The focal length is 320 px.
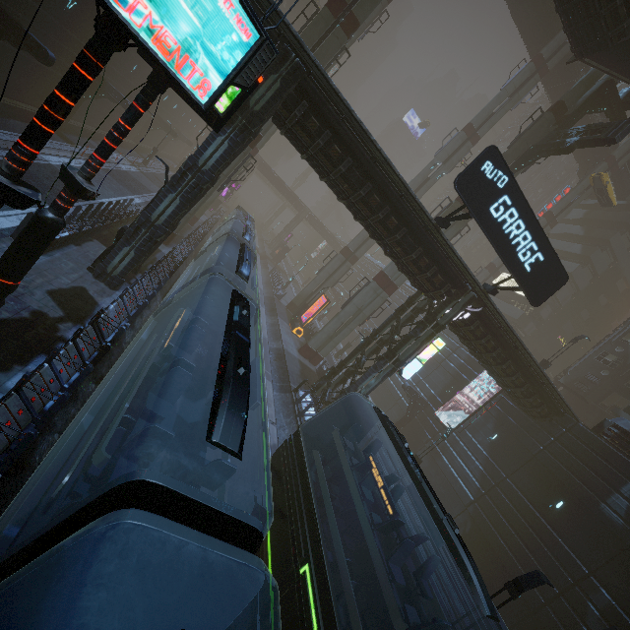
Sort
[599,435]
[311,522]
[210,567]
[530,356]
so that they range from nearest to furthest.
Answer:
[210,567] → [311,522] → [530,356] → [599,435]

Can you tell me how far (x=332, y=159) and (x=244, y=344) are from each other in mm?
9988

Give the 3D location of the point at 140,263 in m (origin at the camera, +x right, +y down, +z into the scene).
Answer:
(-8.24, -2.44, 14.85)

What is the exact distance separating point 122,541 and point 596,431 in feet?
89.0

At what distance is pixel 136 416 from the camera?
811cm

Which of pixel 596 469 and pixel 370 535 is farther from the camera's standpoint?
pixel 596 469

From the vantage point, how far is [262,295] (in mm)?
35094

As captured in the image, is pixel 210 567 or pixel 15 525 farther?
pixel 15 525

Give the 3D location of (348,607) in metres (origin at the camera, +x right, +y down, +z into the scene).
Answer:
(0.78, 6.74, 7.25)

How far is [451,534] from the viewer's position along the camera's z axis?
7543mm

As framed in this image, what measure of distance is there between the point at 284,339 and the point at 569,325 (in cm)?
4354

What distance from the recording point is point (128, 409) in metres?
7.70

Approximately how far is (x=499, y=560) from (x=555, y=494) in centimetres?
540

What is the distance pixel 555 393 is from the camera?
20.7m

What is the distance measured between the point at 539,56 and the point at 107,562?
47509mm

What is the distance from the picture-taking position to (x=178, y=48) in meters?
4.38

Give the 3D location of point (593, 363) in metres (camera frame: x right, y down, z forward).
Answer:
(28.94, 5.07, 32.78)

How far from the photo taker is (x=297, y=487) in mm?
10500

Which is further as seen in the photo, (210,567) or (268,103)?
(268,103)

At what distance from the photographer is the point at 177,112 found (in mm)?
49781

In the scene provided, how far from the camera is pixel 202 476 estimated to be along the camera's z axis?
5227 millimetres

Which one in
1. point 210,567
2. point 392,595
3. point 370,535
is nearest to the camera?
point 210,567

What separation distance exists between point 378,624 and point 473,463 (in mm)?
18731
